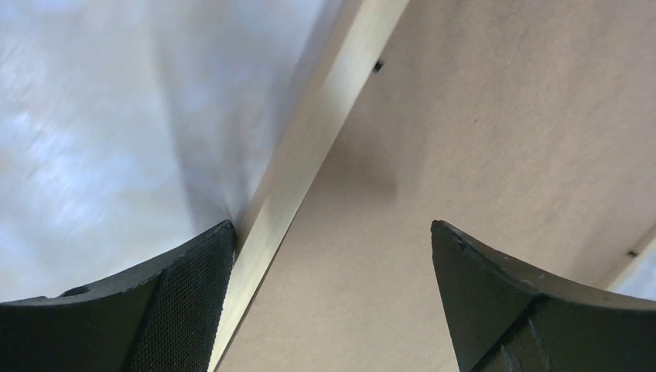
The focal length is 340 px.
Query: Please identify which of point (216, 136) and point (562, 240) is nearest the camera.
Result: point (216, 136)
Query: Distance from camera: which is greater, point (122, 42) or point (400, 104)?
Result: point (400, 104)
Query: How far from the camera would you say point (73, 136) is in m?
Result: 0.115
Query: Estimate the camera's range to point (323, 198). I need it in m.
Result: 0.155
